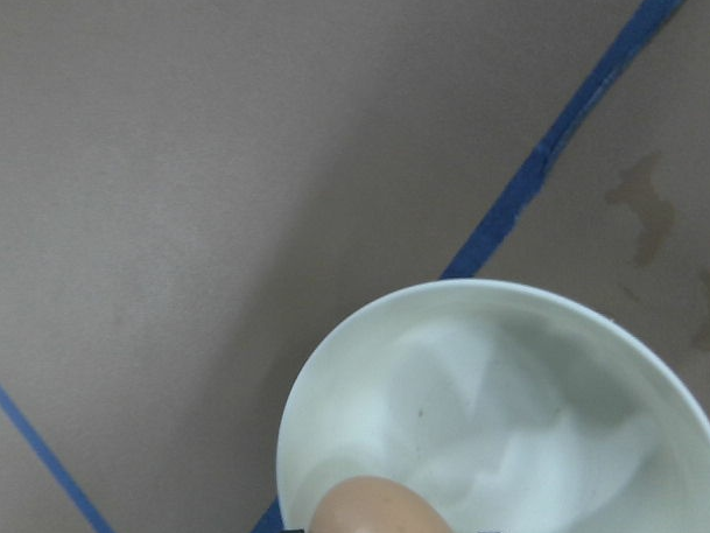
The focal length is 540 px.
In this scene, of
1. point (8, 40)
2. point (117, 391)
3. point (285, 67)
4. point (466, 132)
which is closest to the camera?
point (466, 132)

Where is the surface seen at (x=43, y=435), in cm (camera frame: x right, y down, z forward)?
(-17.2, 9.4, 29.9)

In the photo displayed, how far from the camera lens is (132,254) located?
0.861 ft

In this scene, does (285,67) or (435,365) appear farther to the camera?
(285,67)

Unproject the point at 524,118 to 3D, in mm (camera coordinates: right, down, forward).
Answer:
(56, -49, 181)

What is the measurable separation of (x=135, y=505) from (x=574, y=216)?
246 millimetres

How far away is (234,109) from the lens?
0.761ft

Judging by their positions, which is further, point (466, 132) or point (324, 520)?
point (466, 132)

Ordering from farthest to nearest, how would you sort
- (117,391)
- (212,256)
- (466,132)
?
(117,391) → (212,256) → (466,132)

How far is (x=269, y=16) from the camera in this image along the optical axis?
0.22m

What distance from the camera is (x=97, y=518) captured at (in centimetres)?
28.4

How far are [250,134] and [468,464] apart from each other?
0.16 metres

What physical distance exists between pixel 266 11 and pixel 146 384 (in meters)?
0.18

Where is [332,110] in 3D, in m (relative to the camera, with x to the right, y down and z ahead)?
(-0.009, -0.061, 0.212)

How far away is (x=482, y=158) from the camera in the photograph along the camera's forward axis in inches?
7.39

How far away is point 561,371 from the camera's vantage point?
17.5cm

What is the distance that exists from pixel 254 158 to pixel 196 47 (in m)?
0.06

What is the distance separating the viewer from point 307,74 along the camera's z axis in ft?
0.71

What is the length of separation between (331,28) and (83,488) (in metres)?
0.26

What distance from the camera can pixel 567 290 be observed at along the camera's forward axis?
0.18 meters

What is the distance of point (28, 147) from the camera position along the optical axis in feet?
0.96

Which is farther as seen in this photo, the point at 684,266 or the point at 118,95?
the point at 118,95

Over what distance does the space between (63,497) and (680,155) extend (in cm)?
33.0
